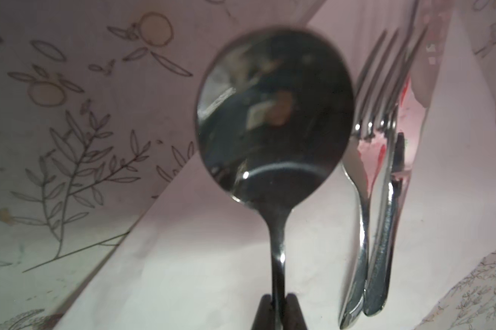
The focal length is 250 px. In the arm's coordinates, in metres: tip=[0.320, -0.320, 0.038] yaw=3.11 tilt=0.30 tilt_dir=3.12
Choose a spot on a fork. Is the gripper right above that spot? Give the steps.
Fork: at (376, 107)
Spot straight below the gripper: (261, 257)
Offset right in the image ≈ 0.047 m
Offset up in the image ≈ 0.062 m
Image right, in the arm's axes = (cos(yaw), sin(yaw)) = (cos(3.11), sin(3.11)) = (-1.000, 0.032)
Image up, in the arm's axes = (-sin(yaw), cos(yaw)) = (-0.032, -1.000)
Move = offset right * image right + offset up * image up = 0.047 * (-1.000, 0.032) + 0.062 * (-0.032, -1.000) = (-0.049, -0.060) m
Target = tip + move = (0.320, -0.320) + (-0.049, -0.060) = (0.271, -0.380) m
Length of the move = sqrt((-0.049)^2 + (-0.060)^2) = 0.077 m
Lined up (within 0.02 m)? 0.077 >= 0.02, so no
